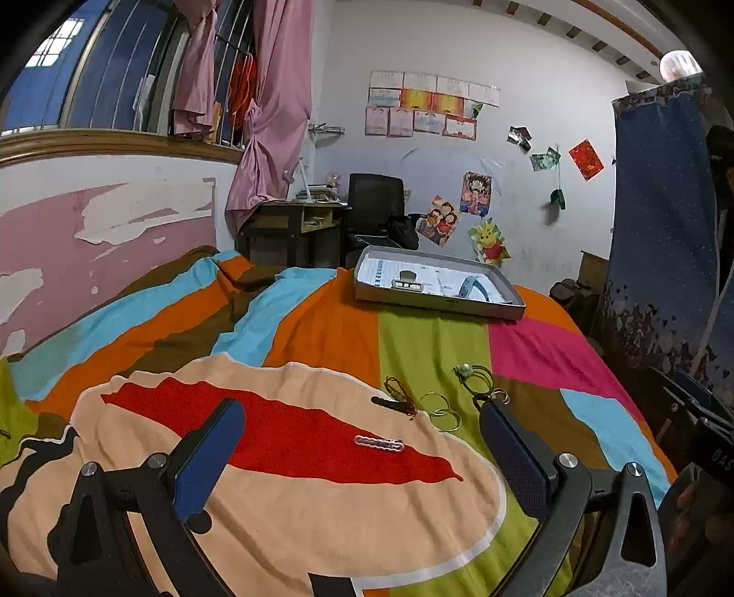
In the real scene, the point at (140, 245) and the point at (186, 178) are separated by 0.351 metres, point to point.
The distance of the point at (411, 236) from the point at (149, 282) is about 1.561 metres.
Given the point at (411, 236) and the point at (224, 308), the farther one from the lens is the point at (411, 236).
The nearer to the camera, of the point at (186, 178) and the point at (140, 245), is the point at (140, 245).
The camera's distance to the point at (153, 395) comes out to 0.302 metres.
